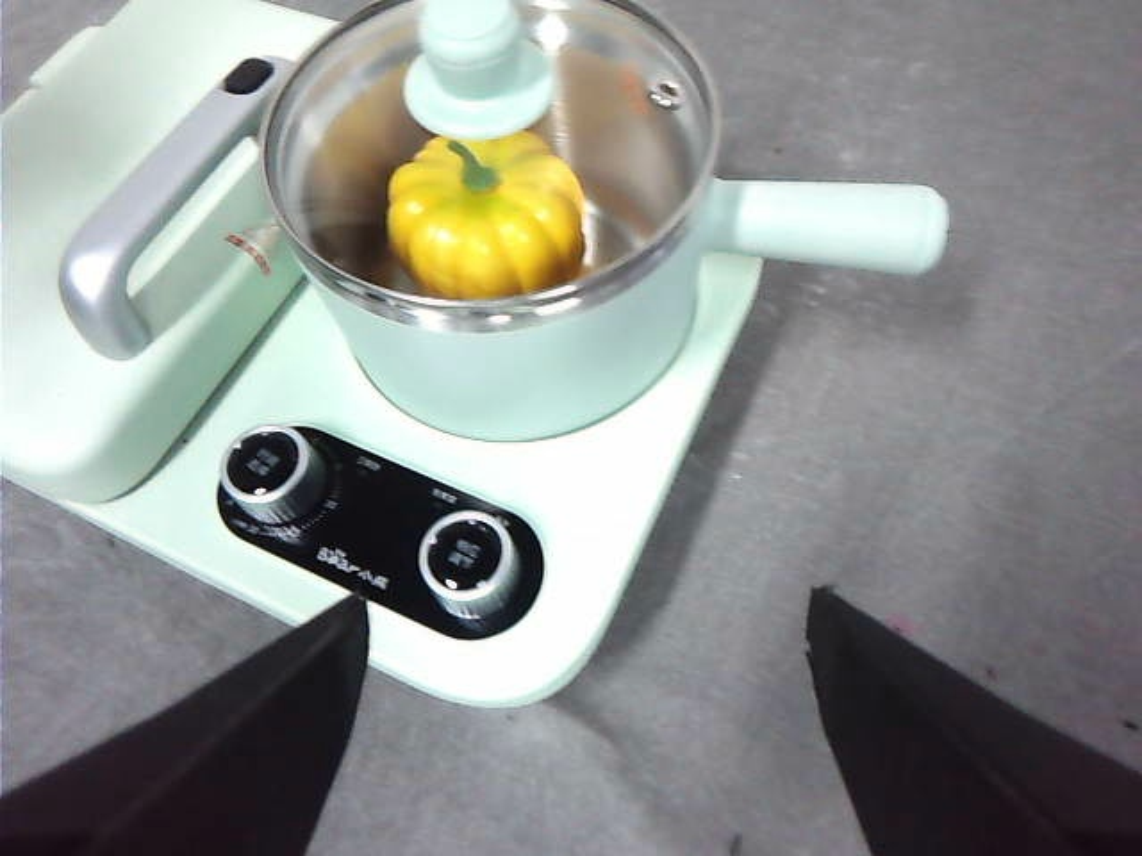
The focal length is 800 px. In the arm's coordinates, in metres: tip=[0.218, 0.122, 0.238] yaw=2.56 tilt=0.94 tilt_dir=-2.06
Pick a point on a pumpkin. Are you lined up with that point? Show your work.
Pumpkin: at (488, 214)
Going straight down, the gripper lands at: (647, 810)
Gap right in the picture ≈ -0.051 m
Gap up in the picture ≈ 0.196 m
Picture right, in the arm's axes = (cos(yaw), sin(yaw)) = (cos(2.56), sin(2.56)) = (-0.836, 0.549)
Picture up, in the arm's axes = (-sin(yaw), cos(yaw)) = (-0.549, -0.836)
Move = gap right * picture right + gap up * picture up = -0.051 * (-0.836, 0.549) + 0.196 * (-0.549, -0.836) = (-0.065, -0.192) m
Goal = tip + move = (0.218, 0.122) + (-0.065, -0.192) = (0.153, -0.070) m
Distance to move = sqrt((-0.065)^2 + (-0.192)^2) = 0.203 m
Lined up (within 0.02 m)? 0.203 >= 0.02, so no
